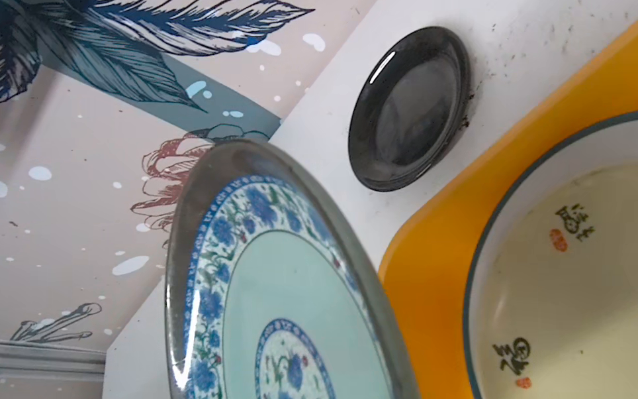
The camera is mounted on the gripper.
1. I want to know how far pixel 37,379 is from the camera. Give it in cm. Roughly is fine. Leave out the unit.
93
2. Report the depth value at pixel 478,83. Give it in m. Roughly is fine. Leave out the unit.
0.36
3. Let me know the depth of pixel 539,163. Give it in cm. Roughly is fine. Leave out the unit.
23
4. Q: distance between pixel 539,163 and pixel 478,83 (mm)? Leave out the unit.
152
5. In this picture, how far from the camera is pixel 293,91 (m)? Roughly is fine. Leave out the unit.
0.63
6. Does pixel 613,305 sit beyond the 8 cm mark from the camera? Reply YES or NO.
YES
